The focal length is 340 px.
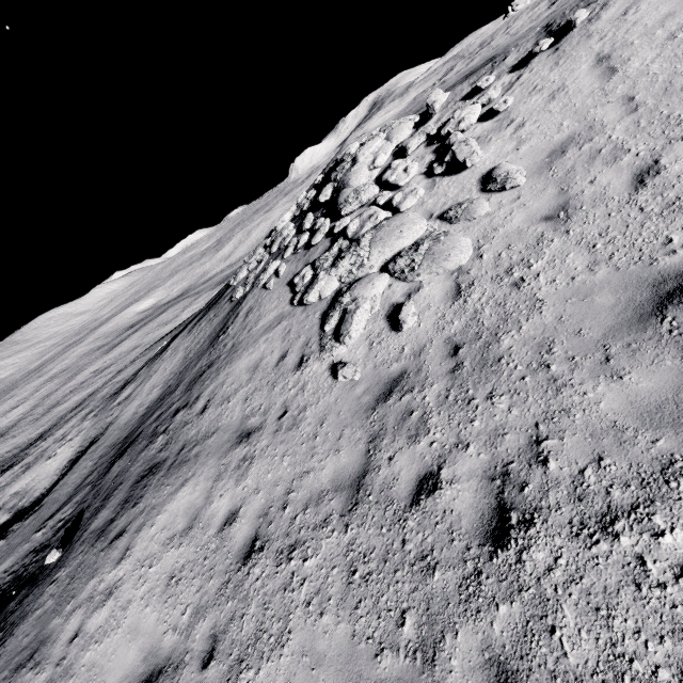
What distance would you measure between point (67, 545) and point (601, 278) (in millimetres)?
14911

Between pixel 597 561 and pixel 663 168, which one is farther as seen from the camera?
pixel 663 168

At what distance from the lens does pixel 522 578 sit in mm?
3352

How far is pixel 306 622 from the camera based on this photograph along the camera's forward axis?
4.39 metres

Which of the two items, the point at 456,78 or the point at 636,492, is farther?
the point at 456,78

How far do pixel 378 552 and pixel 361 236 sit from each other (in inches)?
298

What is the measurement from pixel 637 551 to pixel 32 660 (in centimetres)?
1086

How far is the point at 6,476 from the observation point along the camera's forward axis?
95.2 feet

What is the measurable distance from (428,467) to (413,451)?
367mm

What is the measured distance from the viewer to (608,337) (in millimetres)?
4328

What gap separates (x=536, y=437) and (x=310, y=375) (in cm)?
509

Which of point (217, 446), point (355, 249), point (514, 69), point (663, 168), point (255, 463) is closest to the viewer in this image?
point (663, 168)

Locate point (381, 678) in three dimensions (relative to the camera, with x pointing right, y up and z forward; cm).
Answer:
(42, -350, 355)

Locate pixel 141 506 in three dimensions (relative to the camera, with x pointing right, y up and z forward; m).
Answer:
(-5.20, -4.28, 8.87)

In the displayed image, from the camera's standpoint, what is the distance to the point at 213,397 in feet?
35.3

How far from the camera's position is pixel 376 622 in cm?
391

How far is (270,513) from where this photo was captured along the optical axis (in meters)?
6.02

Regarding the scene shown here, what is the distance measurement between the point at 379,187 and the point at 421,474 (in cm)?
949

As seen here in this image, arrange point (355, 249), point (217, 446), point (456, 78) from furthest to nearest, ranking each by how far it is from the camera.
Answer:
point (456, 78)
point (355, 249)
point (217, 446)

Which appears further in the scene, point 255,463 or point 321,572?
point 255,463

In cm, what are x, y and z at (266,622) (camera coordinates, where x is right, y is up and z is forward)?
(-104, -389, 472)

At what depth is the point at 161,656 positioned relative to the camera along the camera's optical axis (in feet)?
17.8

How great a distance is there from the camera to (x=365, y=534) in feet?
15.4
